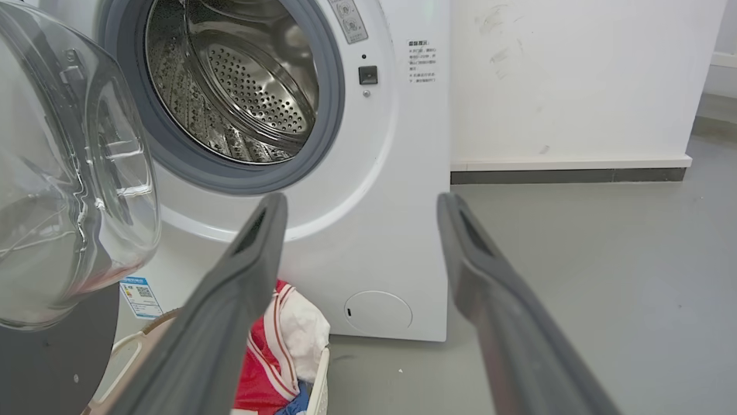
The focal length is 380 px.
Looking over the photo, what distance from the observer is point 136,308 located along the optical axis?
0.75 m

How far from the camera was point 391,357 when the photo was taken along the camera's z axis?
69.0 cm

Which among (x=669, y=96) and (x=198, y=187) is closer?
(x=198, y=187)

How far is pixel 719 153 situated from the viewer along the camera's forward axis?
3.815 ft

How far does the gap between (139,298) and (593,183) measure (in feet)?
3.82

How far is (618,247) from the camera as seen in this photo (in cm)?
87.7

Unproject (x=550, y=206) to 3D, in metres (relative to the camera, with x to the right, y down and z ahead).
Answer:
(0.480, -0.004, 1.030)

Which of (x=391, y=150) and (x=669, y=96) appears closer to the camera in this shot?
(x=391, y=150)

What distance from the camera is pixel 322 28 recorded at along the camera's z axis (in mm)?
429

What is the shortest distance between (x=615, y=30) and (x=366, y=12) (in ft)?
2.57

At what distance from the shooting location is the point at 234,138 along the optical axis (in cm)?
85.6

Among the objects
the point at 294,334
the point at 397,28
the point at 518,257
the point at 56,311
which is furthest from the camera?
the point at 518,257

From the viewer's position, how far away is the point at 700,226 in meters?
0.90

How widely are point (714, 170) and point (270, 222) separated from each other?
1425 millimetres

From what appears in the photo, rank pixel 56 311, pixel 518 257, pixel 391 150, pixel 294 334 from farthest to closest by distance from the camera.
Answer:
pixel 518 257, pixel 294 334, pixel 391 150, pixel 56 311

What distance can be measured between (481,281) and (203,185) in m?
0.57

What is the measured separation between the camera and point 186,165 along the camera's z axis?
57.2 centimetres

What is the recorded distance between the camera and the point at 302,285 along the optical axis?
63.8 cm

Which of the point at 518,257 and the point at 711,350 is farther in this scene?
the point at 518,257

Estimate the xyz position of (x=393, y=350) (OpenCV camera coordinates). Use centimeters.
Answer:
(4.3, 25.3, 70.3)

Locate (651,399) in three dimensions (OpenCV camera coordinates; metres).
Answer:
(0.423, 0.287, 0.590)

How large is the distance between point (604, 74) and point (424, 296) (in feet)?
2.50

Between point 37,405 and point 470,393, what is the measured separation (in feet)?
1.82
